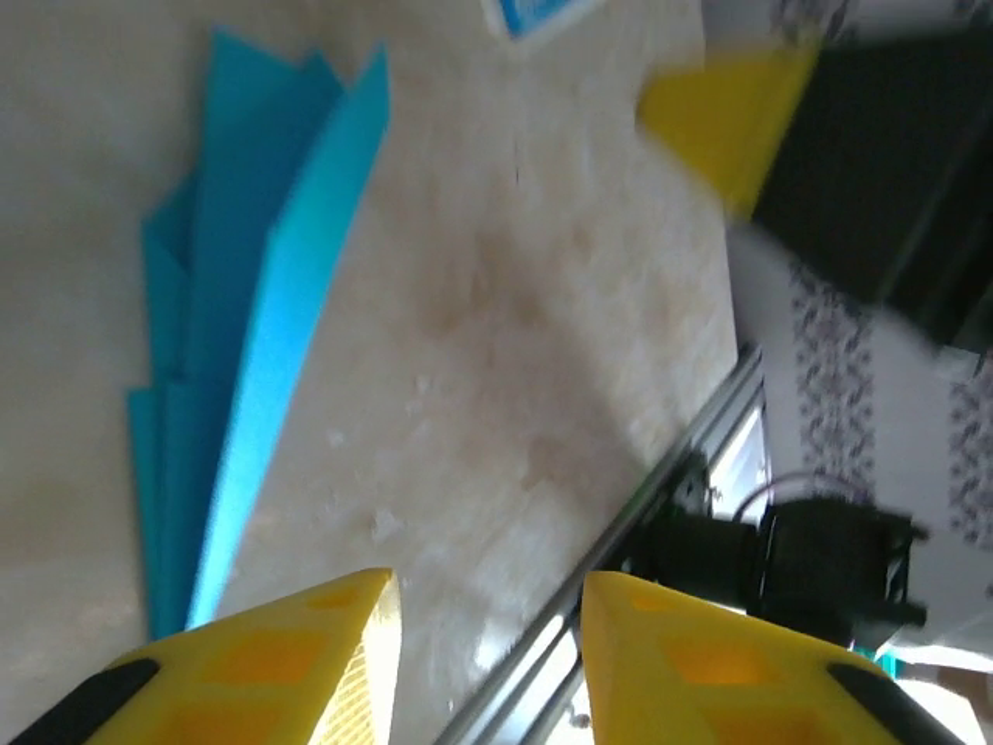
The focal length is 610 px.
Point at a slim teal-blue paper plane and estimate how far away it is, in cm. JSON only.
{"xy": [242, 247], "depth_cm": 18.0}
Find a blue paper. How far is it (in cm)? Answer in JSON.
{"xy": [267, 388], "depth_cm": 17.9}
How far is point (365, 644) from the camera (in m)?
0.071
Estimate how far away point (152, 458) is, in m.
0.164
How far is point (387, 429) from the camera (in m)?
0.236
